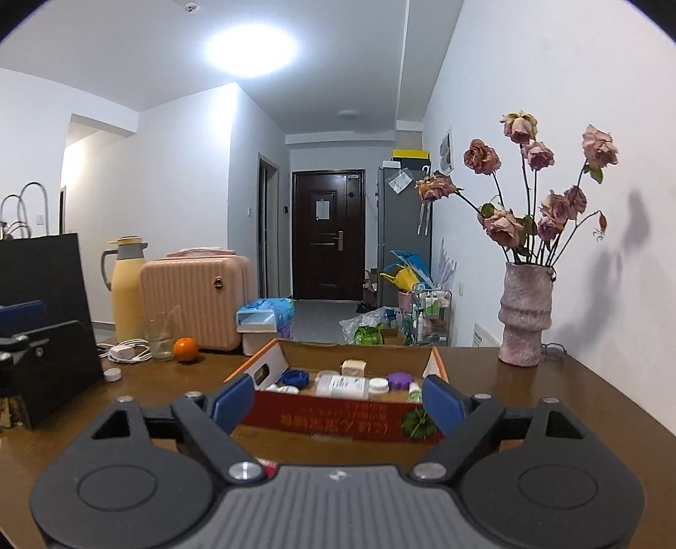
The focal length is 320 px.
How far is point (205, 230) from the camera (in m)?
2.80
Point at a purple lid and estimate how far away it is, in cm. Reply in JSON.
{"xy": [400, 381], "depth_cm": 56.0}
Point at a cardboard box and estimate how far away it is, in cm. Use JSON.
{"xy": [330, 416], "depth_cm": 40.9}
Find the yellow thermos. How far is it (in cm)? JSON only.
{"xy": [125, 292], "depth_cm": 72.0}
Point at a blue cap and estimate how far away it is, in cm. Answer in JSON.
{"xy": [295, 377], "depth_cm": 57.5}
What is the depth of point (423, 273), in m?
2.70
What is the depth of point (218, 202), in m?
2.74
